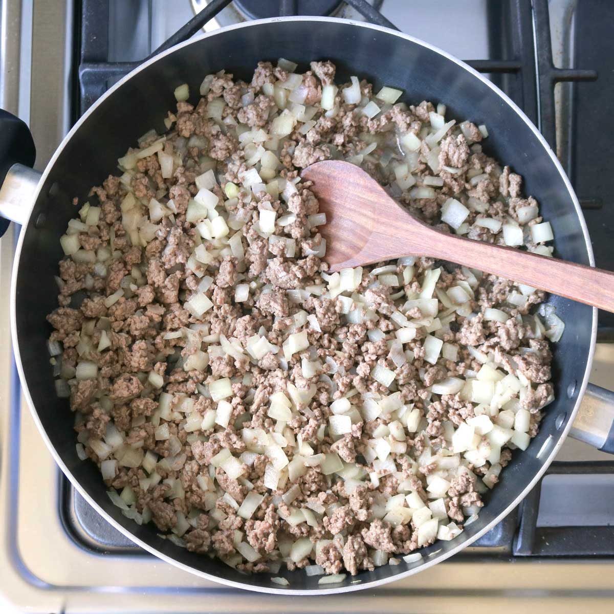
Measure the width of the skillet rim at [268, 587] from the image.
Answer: Just about 0.305 metres.
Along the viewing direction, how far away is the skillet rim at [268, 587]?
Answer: 0.532 metres, roughly.
